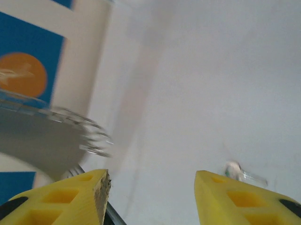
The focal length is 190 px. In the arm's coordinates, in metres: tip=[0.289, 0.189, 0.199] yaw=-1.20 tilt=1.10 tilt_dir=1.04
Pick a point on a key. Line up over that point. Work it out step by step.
Key: pixel (235, 170)
Spot straight below the gripper: (279, 175)
Error right in the picture ~ -0.050 m
Error up in the picture ~ 0.006 m
Picture right, in the arm's axes = (cos(yaw), sin(yaw)) = (cos(-1.20), sin(-1.20)) = (0.362, -0.932)
Picture up, in the arm's axes = (-sin(yaw), cos(yaw)) = (0.932, 0.362)
Move = error right * picture right + error up * picture up = -0.050 * (0.362, -0.932) + 0.006 * (0.932, 0.362) = (-0.013, 0.049) m
Target = tip + move = (0.289, 0.189) + (-0.013, 0.049) = (0.276, 0.238) m
Distance to move = sqrt((-0.013)**2 + 0.049**2) = 0.051 m
Lined up already (within 0.02 m)? 0.051 >= 0.02, so no
